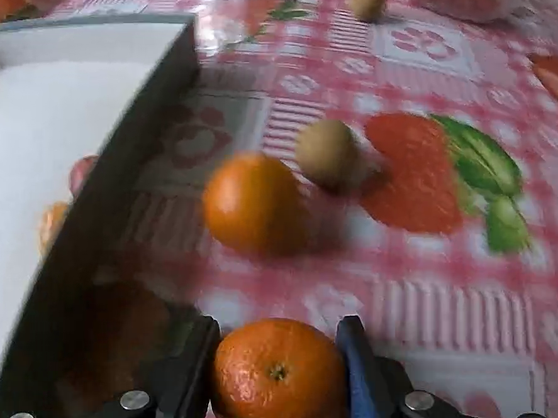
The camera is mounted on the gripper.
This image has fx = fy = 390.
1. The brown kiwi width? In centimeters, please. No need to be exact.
about 3 centimetres
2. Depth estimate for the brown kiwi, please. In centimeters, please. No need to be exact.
about 15 centimetres
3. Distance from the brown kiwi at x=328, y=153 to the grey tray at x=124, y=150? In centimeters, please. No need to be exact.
about 8 centimetres
